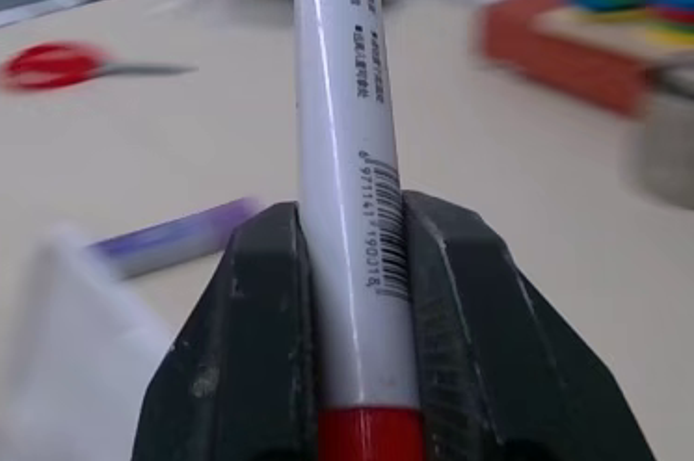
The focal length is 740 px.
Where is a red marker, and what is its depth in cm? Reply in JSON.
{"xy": [352, 220], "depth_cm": 9.0}
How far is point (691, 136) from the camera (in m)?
0.45
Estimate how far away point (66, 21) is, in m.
0.80
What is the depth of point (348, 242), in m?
0.09
